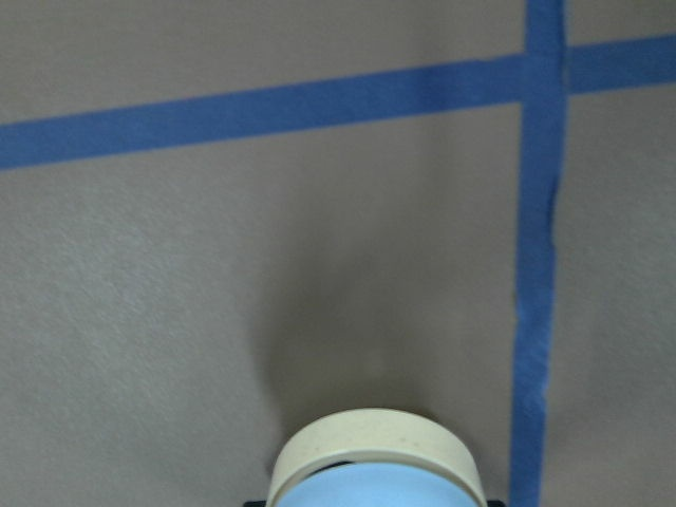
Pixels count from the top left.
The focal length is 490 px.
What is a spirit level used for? Checking whether something is level or upright
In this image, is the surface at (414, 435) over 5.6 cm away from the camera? Yes.
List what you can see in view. Blue tape strips, a rounded cream and pale blue object, a grey-brown surface
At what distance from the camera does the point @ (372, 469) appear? 11.2 cm.
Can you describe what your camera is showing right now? I see a plain grey-brown surface marked with crossing strips of blue tape, with a rounded cream and pale blue object at the bottom edge of the view.
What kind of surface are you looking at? It is a flat, dull grey-brown surface.
